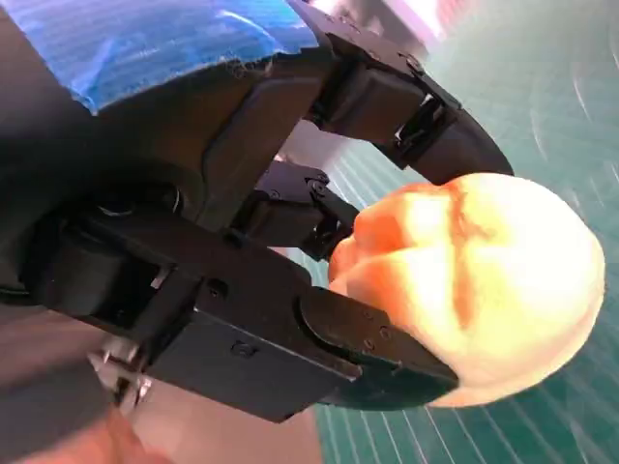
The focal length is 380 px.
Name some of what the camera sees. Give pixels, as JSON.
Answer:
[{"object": "bun", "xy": [474, 291]}]

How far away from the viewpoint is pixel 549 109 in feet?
0.640

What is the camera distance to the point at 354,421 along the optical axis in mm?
176

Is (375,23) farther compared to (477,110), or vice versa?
(375,23)

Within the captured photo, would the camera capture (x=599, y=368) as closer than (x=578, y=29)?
Yes

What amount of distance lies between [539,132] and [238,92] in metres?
0.185

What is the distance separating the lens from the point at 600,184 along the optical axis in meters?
0.148

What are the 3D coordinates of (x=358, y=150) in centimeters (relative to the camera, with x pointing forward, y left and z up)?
(38.1, -5.0, 8.5)

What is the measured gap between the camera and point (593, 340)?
11.8 cm

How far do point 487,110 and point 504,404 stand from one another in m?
0.183

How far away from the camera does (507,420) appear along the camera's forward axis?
0.124 metres

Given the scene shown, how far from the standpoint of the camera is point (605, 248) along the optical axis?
0.132 meters

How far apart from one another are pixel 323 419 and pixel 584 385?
121 millimetres

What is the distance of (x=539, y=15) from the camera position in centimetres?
25.6

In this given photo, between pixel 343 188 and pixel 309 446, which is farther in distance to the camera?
pixel 343 188

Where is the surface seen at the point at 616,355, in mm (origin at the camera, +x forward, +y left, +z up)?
(111, -91, -36)

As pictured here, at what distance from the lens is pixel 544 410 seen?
0.386 ft

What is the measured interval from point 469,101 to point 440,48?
134 millimetres
